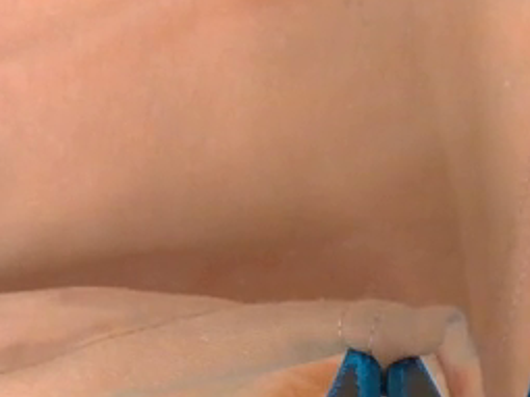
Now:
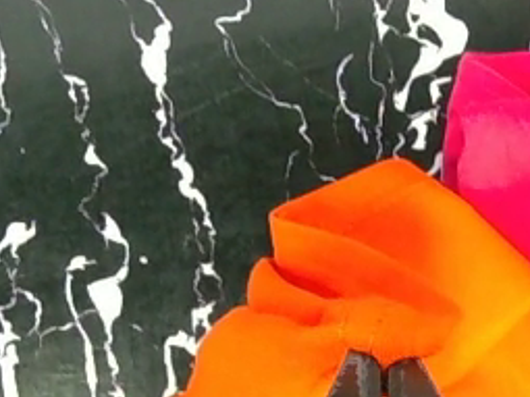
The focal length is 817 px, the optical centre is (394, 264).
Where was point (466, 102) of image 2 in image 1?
out of view
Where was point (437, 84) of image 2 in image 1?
out of view
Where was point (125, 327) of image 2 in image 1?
hidden
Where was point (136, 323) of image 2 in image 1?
hidden
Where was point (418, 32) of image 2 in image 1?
out of view
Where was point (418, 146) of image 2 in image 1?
out of view
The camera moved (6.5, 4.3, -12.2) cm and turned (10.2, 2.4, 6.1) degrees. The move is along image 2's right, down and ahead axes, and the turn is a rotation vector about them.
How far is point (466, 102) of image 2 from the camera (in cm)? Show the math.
Match in image 1: out of view, so can't triangulate
Depth ≈ 34.0 cm
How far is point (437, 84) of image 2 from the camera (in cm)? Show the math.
Match in image 1: out of view, so can't triangulate
Depth ≈ 36.5 cm
